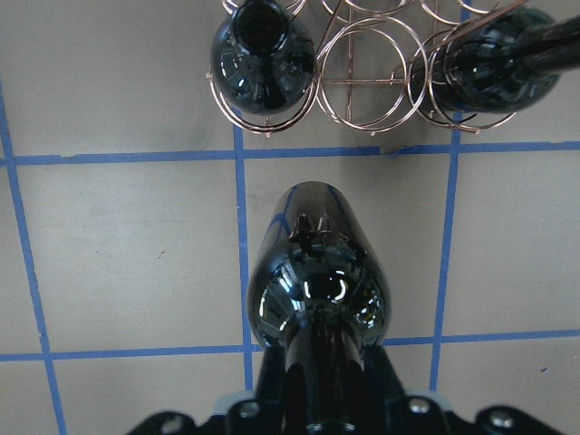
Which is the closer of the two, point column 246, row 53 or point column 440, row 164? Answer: Of point column 246, row 53 and point column 440, row 164, nearest the camera position is point column 246, row 53.
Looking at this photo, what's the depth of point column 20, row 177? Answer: Point column 20, row 177 is at a depth of 0.451 metres.
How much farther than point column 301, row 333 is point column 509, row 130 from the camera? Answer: From the viewpoint, point column 509, row 130 is farther than point column 301, row 333 by approximately 0.293 metres.
